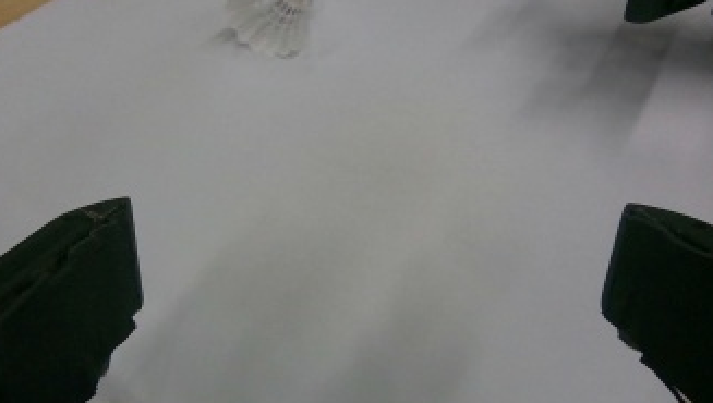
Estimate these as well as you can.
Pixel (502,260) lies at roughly 0.261 m from the camera.
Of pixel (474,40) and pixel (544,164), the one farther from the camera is pixel (474,40).
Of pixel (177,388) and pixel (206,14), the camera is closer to pixel (177,388).
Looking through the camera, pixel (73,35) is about 0.344 m away.
